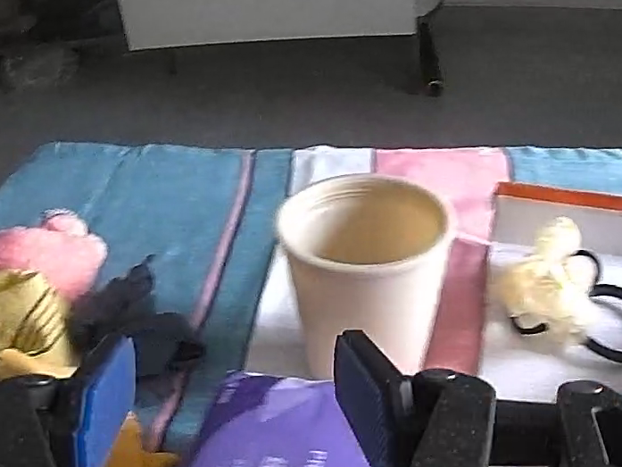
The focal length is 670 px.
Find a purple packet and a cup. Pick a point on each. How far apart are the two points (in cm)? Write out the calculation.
Purple packet: at (278, 459), depth ≈ 24.8 cm
Cup: at (362, 241), depth ≈ 35.5 cm
Gap in the image plane ≈ 9.4 cm
Depth gap = 35.5 − 24.8 = 10.7 cm
Total distance = √(gap in the image plane² + depth gap²) = √(9.4² + 10.7²) = 14.2 cm
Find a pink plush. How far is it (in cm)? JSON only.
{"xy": [60, 249], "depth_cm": 42.7}
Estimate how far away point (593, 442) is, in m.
0.073
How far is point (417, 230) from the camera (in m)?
0.333
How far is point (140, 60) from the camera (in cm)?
170.0
